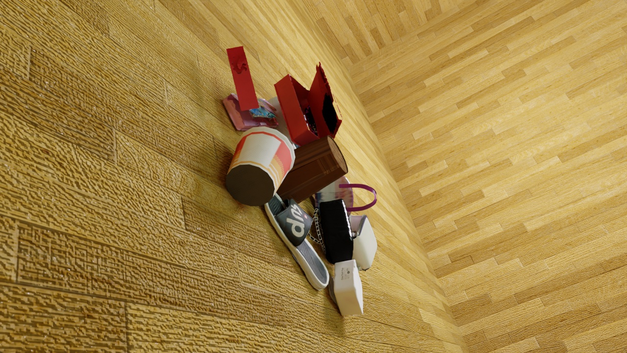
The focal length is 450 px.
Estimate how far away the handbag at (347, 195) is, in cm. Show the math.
Endpoints: (315, 193), (376, 203)
Actual span: about 17.4 cm
Apparent span = sqrt((376 - 315)^2 + (203 - 193)^2) = 62 px
Depth = focal length * actual span / apparent span = 450 * 17.4 / 62 = 126.3 cm
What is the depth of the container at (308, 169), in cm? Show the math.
Endpoints: (277, 193), (341, 152)
Actual span: about 18.2 cm
Apparent span = sqrt((341 - 277)^2 + (193 - 152)^2) = 76 px
Depth = focal length * actual span / apparent span = 450 * 18.2 / 76 = 107.8 cm
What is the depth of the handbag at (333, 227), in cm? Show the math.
Endpoints: (330, 201), (341, 262)
Actual span: about 16.3 cm
Apparent span = sqrt((341 - 330)^2 + (262 - 201)^2) = 62 px
Depth = focal length * actual span / apparent span = 450 * 16.3 / 62 = 118.3 cm
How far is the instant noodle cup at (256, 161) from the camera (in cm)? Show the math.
Endpoints: (277, 129), (240, 203)
Actual span: about 16.0 cm
Apparent span = sqrt((277 - 240)^2 + (203 - 129)^2) = 83 px
Depth = focal length * actual span / apparent span = 450 * 16.0 / 83 = 86.7 cm
